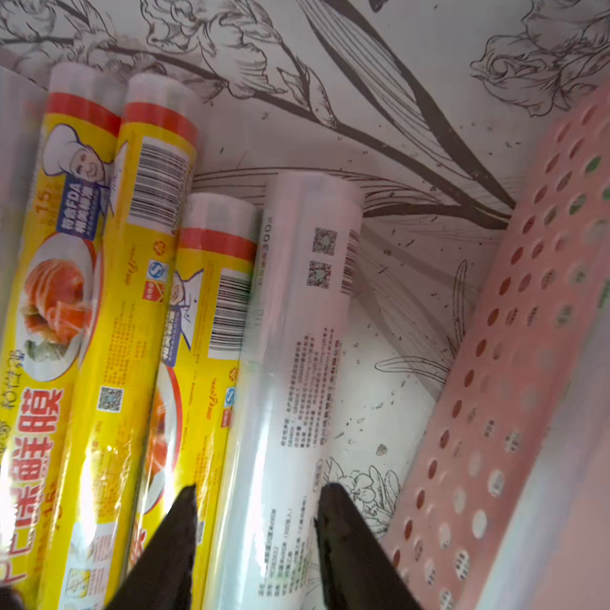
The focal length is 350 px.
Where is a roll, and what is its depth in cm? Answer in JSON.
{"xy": [308, 237], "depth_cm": 15.0}
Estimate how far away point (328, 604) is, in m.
0.091
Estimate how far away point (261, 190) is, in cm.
20.0
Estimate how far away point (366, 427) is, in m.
0.192
